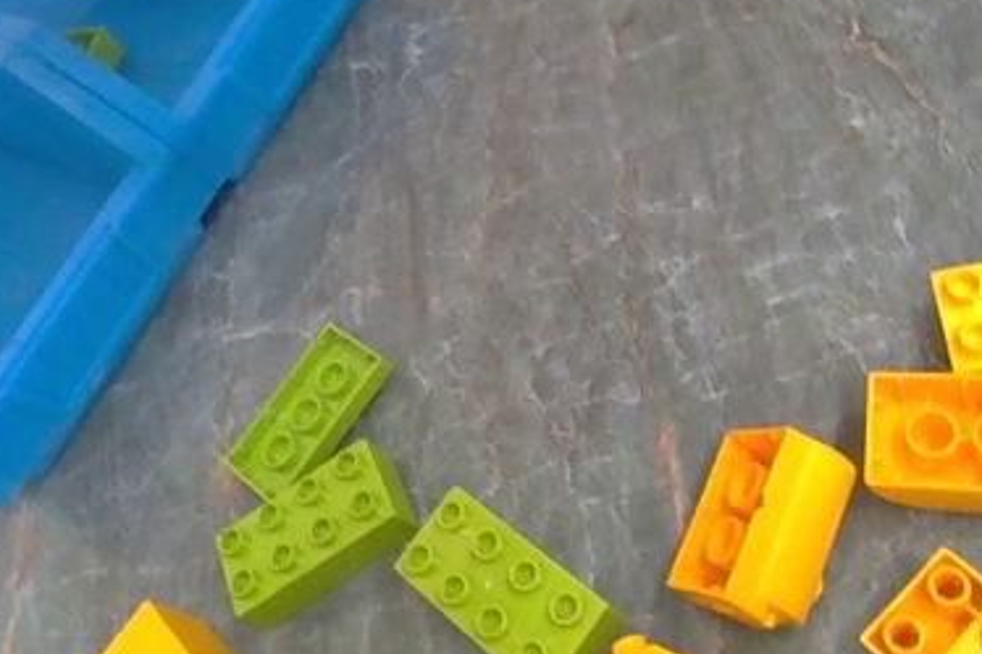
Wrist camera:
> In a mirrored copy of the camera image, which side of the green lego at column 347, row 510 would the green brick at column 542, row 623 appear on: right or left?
Left
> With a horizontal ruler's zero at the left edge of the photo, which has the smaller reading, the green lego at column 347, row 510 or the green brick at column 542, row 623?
The green lego
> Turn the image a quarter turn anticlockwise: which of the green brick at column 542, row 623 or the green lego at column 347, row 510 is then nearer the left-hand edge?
The green lego
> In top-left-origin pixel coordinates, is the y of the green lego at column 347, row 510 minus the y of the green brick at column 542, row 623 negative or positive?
Negative
